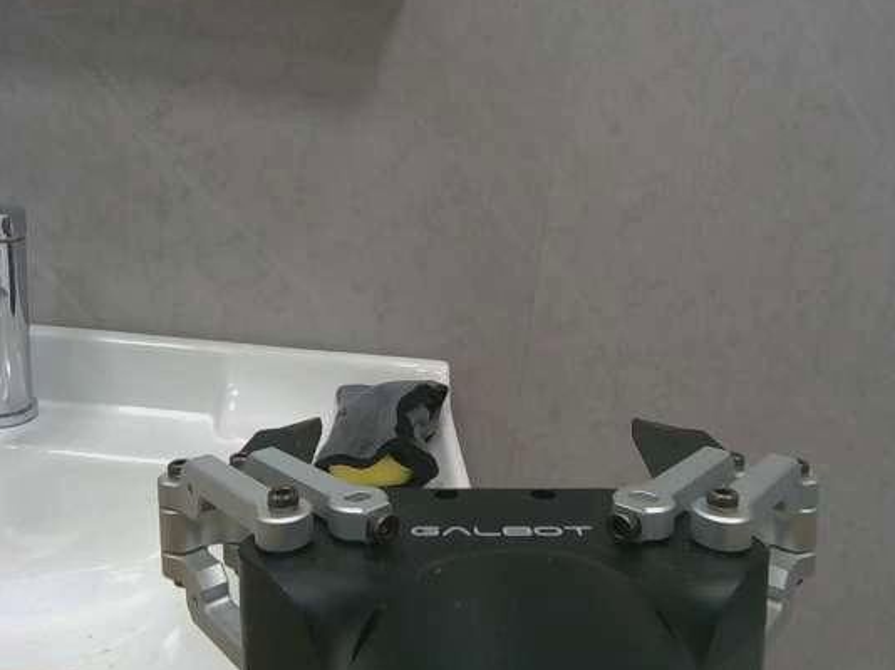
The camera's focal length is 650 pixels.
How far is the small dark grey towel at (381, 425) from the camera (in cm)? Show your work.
True span ≈ 8.2 cm
Opposite edges: (336, 417), (432, 435)
Apparent span = sqrt((432 - 336)^2 + (435 - 417)^2) = 98 px
Distance = focal length * true span / apparent span = 650 * 8.2 / 98 = 54.4 cm
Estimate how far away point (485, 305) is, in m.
0.672
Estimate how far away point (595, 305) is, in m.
0.677
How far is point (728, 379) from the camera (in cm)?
69.4
